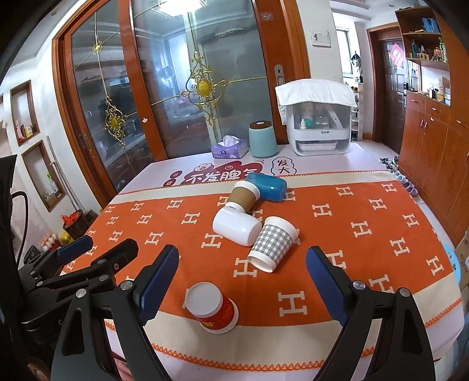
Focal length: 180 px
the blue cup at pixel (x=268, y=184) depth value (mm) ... 474
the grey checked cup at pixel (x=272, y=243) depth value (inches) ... 12
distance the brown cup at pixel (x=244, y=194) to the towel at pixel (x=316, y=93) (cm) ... 46
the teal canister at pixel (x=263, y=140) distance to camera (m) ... 0.69
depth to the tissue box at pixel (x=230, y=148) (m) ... 0.76
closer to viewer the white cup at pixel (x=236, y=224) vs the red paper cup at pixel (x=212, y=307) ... red paper cup
